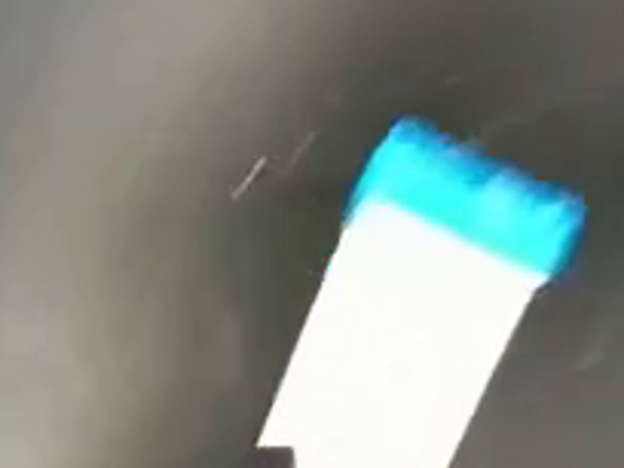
1. Distance from camera to the spot at pixel (81, 178): does it exceed 4 inches? (Y/N)
Y
2. Please determine how far apart the spot at pixel (246, 188) and the spot at pixel (197, 71) are. I need it in inches.
roughly 0.8 inches
3. Taking depth into account, what's the distance between the spot at pixel (90, 114) and the spot at pixel (81, 178)? I need it in inches.
roughly 0.4 inches
4. How far is the spot at pixel (246, 188) from where the picture was taken? I need it in inches.
roughly 6.5 inches
5. camera to the spot at pixel (393, 295) distance pls
I need it in inches.
roughly 6.1 inches
6. Camera distance of the spot at pixel (142, 362)? I need it in inches.
roughly 6.8 inches
7. depth of the spot at pixel (197, 71)
I need it in inches.
roughly 6.4 inches
